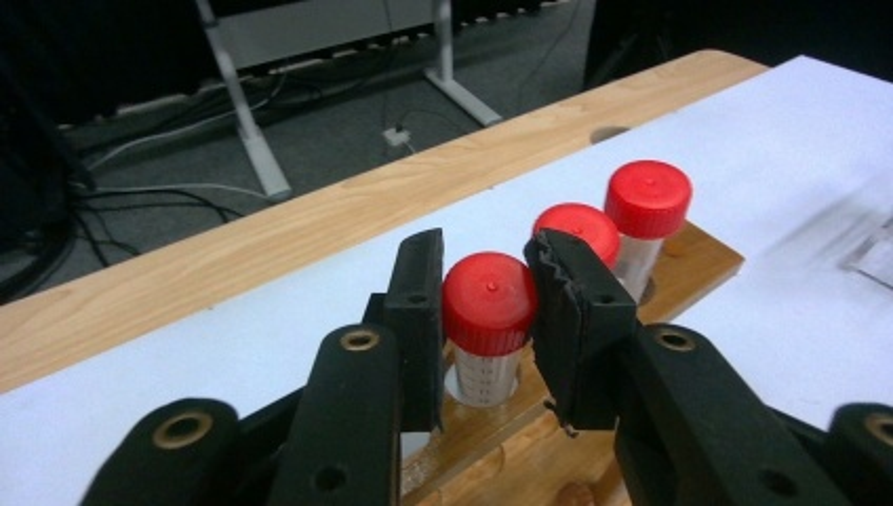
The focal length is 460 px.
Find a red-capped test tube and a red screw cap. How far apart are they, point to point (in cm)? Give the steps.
Red-capped test tube: at (576, 218), depth: about 9.6 cm
Red screw cap: at (487, 283), depth: about 8.9 cm
Gap in the image plane: about 2.3 cm
Depth gap = 9.6 - 8.9 = 0.7 cm
Total distance = sqrt(gap in the image plane^2 + depth gap^2) = sqrt(2.3^2 + 0.7^2) = 2.4 cm
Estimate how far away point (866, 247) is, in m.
0.278
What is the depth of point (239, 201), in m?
1.337
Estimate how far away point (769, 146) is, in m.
0.362
